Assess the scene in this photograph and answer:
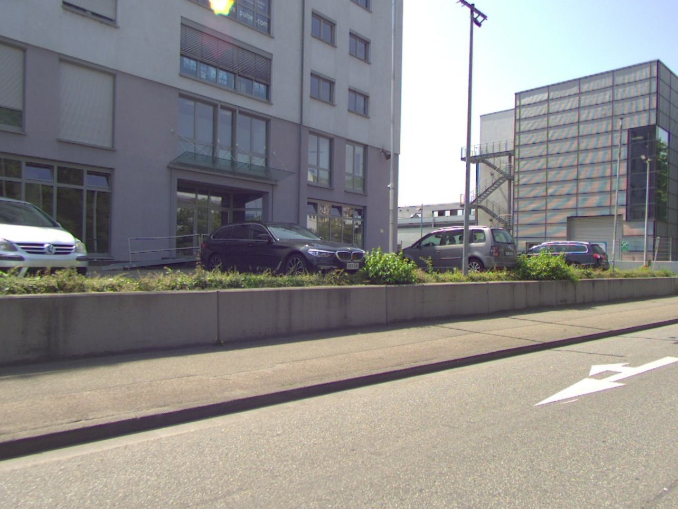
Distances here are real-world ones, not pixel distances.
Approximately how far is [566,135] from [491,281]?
112 feet

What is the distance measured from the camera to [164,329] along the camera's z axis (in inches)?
298

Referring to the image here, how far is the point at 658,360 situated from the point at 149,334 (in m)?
7.80

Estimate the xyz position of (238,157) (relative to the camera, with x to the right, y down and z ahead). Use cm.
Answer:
(-443, -413, 2293)

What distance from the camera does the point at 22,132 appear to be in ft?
52.0

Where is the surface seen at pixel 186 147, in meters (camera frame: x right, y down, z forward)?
(-6.16, -4.13, 20.74)

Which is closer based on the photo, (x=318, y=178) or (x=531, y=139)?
(x=318, y=178)

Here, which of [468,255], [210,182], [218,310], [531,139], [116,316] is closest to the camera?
[116,316]

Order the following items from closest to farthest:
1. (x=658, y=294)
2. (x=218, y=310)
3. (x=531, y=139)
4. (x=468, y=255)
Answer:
(x=218, y=310)
(x=468, y=255)
(x=658, y=294)
(x=531, y=139)

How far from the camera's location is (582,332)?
11.5 meters

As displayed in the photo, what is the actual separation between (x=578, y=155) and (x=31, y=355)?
4402 cm

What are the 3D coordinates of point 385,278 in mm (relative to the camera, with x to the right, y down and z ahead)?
(1019, 513, 11642)

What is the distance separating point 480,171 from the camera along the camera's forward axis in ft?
176

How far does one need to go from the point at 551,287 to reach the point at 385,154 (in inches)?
637

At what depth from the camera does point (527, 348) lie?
31.2 feet

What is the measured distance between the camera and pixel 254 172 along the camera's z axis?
23.3 m

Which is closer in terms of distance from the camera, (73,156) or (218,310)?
(218,310)

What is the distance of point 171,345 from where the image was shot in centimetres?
760

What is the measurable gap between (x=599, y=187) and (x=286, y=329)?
39.2 meters

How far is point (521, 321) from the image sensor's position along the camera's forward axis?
1283cm

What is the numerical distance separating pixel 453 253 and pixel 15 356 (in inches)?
526

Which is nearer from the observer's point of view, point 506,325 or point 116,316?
point 116,316

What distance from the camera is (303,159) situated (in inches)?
1011
